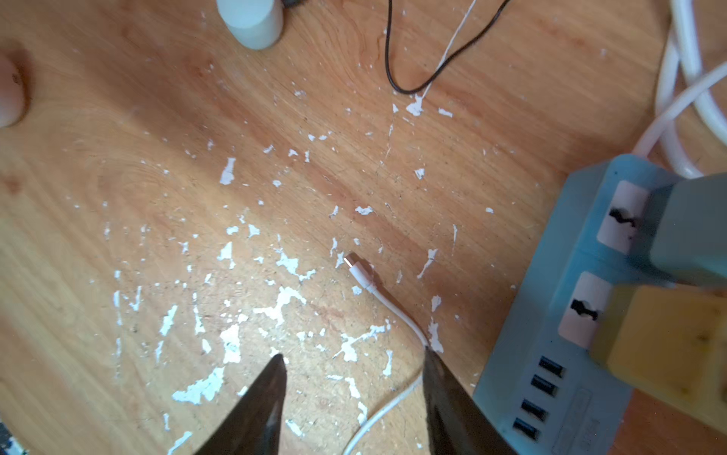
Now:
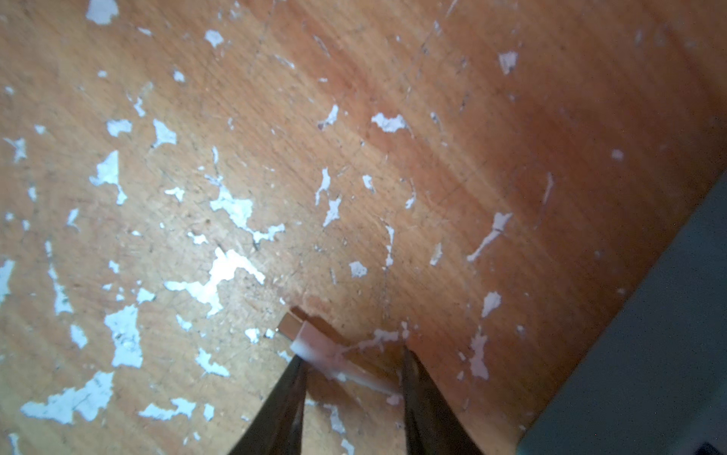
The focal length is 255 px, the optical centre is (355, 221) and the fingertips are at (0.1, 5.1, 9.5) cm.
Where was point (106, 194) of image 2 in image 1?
[224, 264]
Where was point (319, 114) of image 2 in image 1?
[328, 211]
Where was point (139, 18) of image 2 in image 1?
[243, 179]
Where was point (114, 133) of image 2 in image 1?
[230, 233]
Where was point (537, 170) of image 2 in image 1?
[446, 224]
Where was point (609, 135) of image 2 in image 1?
[481, 201]
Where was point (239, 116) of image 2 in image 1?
[289, 217]
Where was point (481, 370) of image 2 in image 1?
[438, 346]
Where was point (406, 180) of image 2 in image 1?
[377, 238]
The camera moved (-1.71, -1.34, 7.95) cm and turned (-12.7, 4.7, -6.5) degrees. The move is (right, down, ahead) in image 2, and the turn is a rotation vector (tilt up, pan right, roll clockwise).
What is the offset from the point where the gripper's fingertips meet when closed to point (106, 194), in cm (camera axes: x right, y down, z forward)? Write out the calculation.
Match in image 1: (224, 264)
Lens distortion: small
With the camera's turn undone = (224, 264) rotated by (12.7, -4.7, 6.5) degrees = (196, 191)
Shift in x = 196 - 106 = 90 px
Pixels from centre = 196 - 355 = -159 px
Depth = (focal length * move right - pixels from centre * move ahead) / shift = (255 * (-1.71) - (-159) * 7.95) / 90 = (-436.05 - (-1264.05)) / 90 = 828 / 90 = 9.2 cm
Right of the camera = (x - centre x) * depth / focal length = (106 - 355) * 9.2 / 255 = -9.0 cm
Down from the camera = (y - centre y) * depth / focal length = (194 - 221) * 9.2 / 255 = -1.0 cm
Offset = (right, down, depth) - fingertips = (-9.0, -1.0, 9.2) - (0.1, 5.1, 9.5) = (-9.1, -6.1, -0.3) cm
Between the fingers? no
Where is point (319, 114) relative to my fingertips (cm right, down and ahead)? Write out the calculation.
Match in image 1: (328, 211)
Lens distortion: small, but non-square pixels can throw off triangulation
Depth ≈ 8.8 cm
Right of the camera ≈ -1.3 cm
Down from the camera ≈ -3.5 cm
Offset = (right, down, depth) - fingertips = (-1.3, -3.5, 8.8) - (0.1, 5.1, 9.5) = (-1.4, -8.6, -0.7) cm
Between the fingers? no
